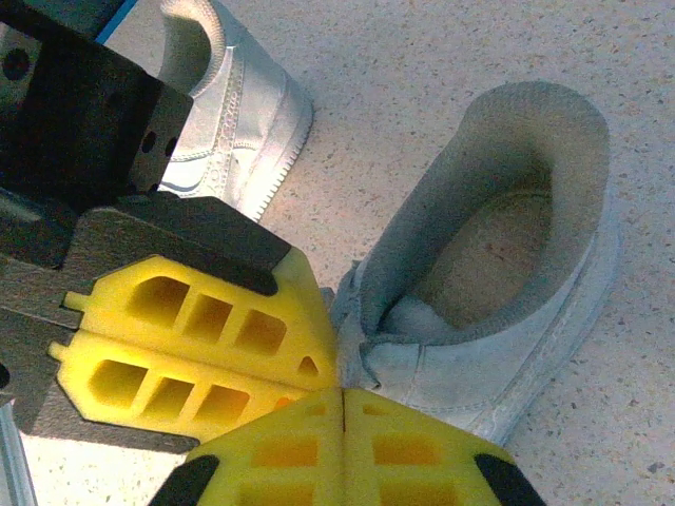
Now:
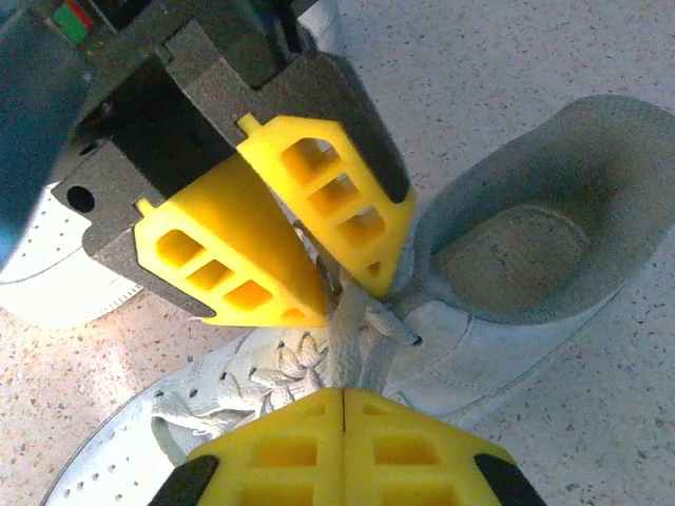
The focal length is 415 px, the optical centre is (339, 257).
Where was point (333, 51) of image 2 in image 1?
[299, 112]
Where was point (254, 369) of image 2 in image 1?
hidden
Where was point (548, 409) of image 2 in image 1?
[602, 390]
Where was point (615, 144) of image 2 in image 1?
[519, 131]
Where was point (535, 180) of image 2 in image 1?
[476, 182]
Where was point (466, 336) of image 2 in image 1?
[420, 367]
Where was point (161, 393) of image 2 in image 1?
hidden
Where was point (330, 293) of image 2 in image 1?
moved
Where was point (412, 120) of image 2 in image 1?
[388, 143]
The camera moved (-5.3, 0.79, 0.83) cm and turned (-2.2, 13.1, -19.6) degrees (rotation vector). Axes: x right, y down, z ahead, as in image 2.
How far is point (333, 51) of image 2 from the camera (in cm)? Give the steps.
Same point in image 1: (299, 112)
Lens distortion: small
With the camera's turn undone = (299, 112) rotated by (2.2, -13.1, 19.6) degrees = (258, 67)
Shift in x = 258 - 333 = -75 px
Pixels from centre = 258 - 339 = -81 px
Depth = (focal length × move right - pixels from centre × move ahead) / shift = (415 × (-5.3) - (-81) × 0.83) / (-75) = (-2199.5 - (-67.23)) / (-75) = -2132.27 / (-75) = 28.4 cm
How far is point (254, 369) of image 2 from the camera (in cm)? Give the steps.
Same point in image 1: hidden, so can't triangulate
Depth by eye ≈ 14.3 cm
